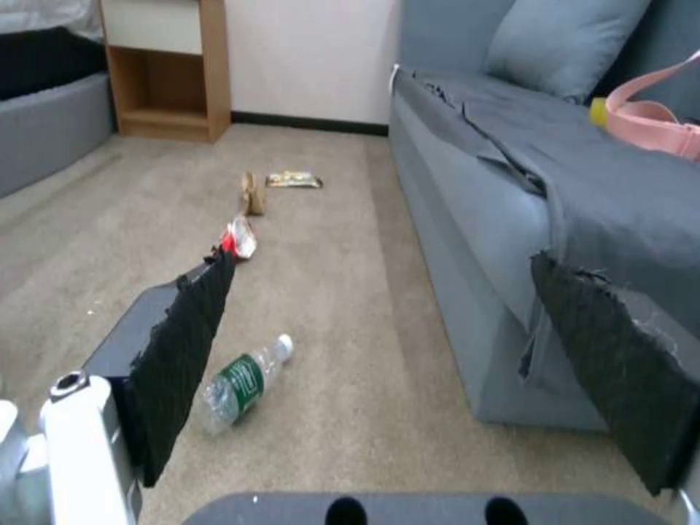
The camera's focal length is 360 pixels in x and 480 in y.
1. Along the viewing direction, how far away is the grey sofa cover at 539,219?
42.2 cm.
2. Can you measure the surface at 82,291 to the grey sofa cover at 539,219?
85.9 cm.
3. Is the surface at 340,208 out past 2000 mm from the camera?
No.
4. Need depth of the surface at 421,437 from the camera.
55.2 cm.
